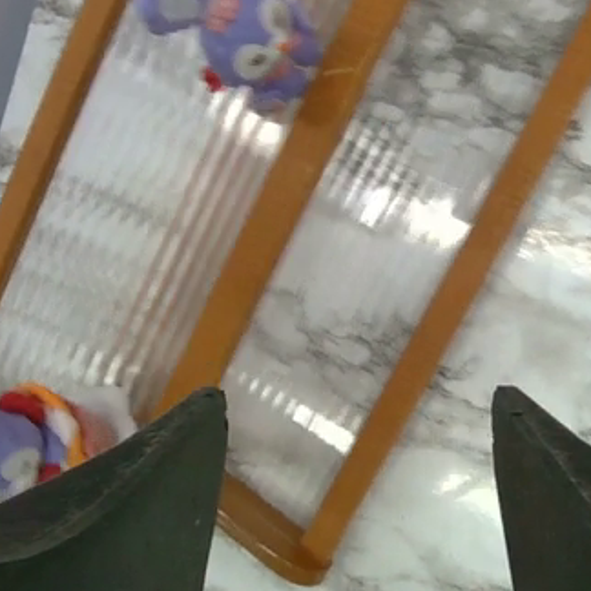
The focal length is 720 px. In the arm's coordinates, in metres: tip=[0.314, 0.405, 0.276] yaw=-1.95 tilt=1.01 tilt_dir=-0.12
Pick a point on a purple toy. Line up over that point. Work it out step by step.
Purple toy: at (236, 24)
Spot straight below the gripper: (555, 383)
Gap right in the image ≈ -0.067 m
Gap up in the image ≈ 0.121 m
Image right, in the arm's axes = (cos(yaw), sin(yaw)) = (cos(-1.95), sin(-1.95)) = (-0.370, -0.929)
Image up, in the arm's axes = (-sin(yaw), cos(yaw)) = (0.929, -0.370)
Move = gap right × image right + gap up × image up = -0.067 × (-0.370, -0.929) + 0.121 × (0.929, -0.370) = (0.137, 0.017) m
New position = tip + move = (0.314, 0.405) + (0.137, 0.017) = (0.451, 0.422) m
Distance to move = √(0.137² + 0.017²) = 0.138 m
Lined up before moving (within 0.02 m)? 0.138 ≥ 0.02, so no
